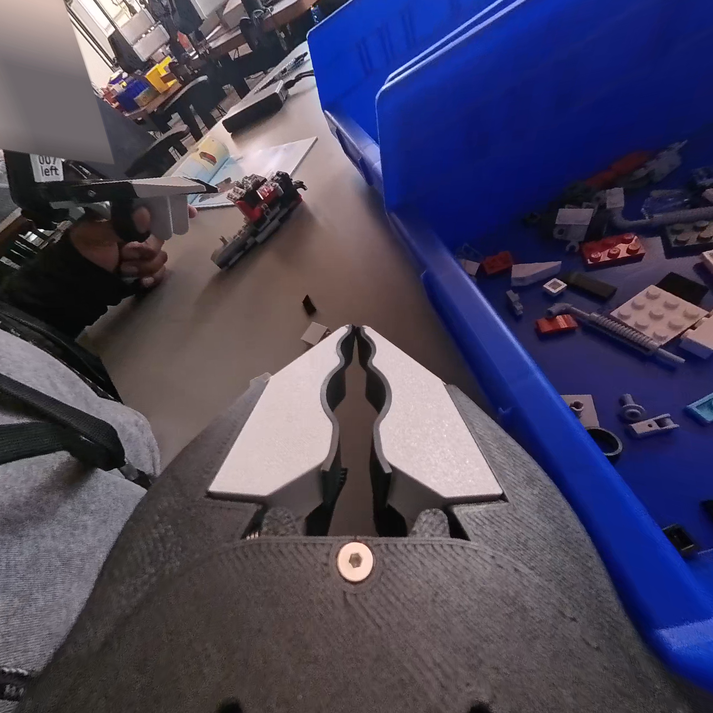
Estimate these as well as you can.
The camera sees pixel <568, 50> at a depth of 5.5 in.
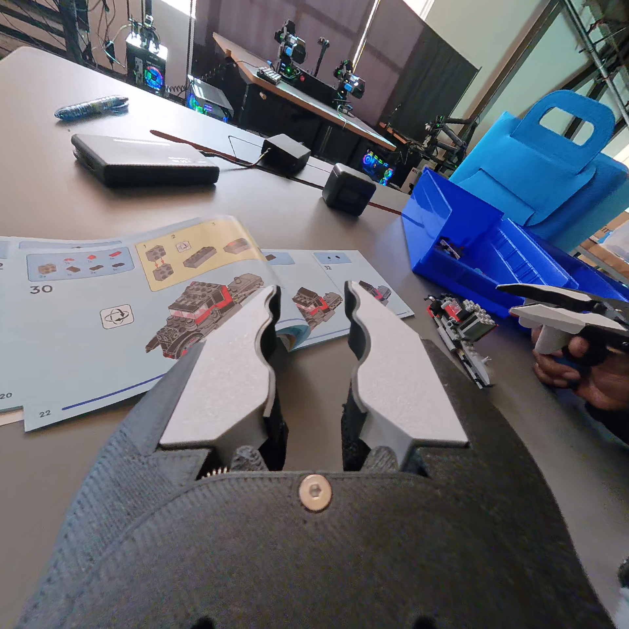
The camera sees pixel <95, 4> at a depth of 81.6 in.
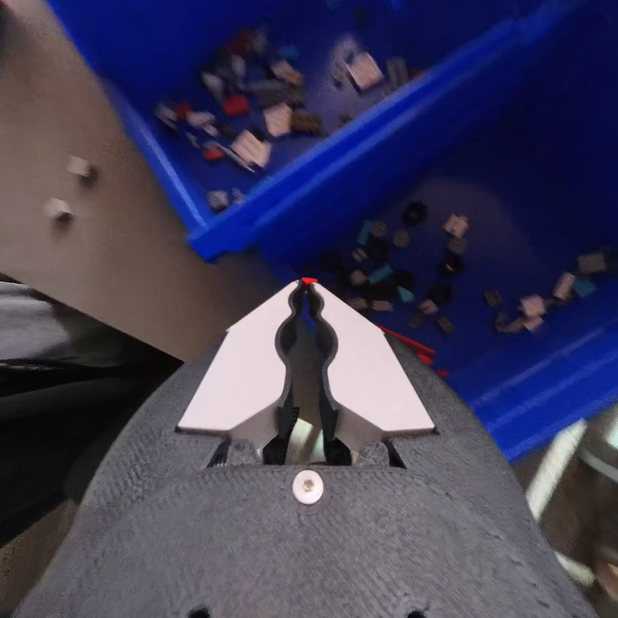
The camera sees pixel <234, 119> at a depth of 10.7 in.
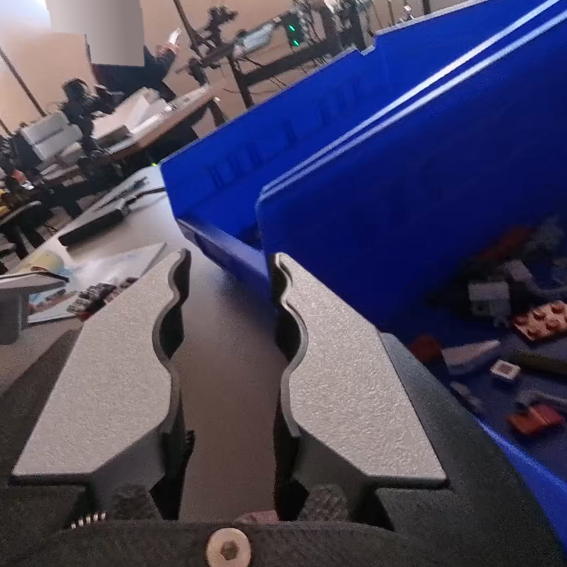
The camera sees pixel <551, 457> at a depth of 6.1 in.
